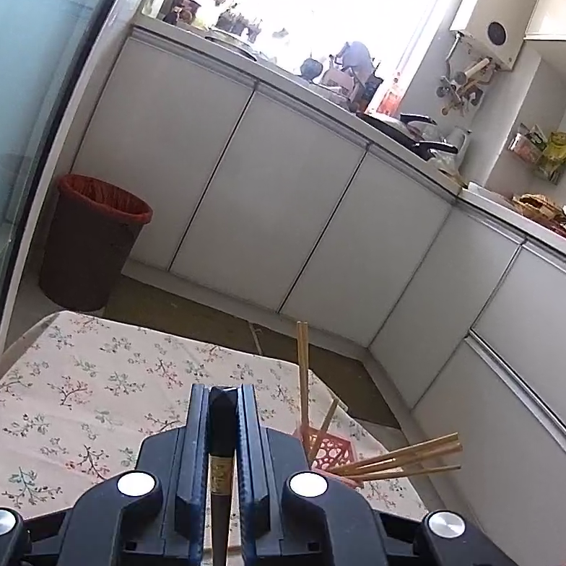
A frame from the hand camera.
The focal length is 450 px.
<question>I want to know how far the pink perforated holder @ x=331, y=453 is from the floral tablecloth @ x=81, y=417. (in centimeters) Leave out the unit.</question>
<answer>28.8</answer>
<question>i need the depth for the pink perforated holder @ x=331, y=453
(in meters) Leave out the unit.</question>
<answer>0.483</answer>
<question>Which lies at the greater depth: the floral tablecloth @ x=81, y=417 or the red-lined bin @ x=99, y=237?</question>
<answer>red-lined bin</answer>
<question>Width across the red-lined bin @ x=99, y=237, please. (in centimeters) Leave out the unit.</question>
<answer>22.1</answer>
